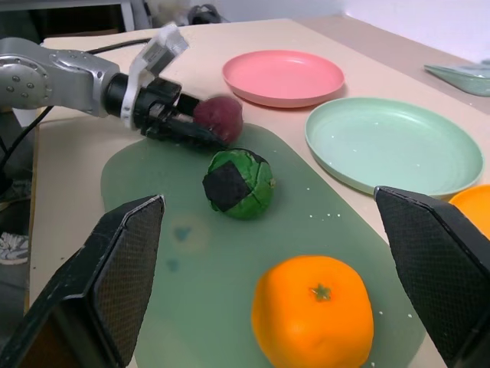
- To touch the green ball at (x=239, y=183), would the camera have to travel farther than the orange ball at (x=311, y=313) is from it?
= yes
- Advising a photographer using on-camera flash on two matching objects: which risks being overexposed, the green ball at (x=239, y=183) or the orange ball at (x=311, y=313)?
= the orange ball
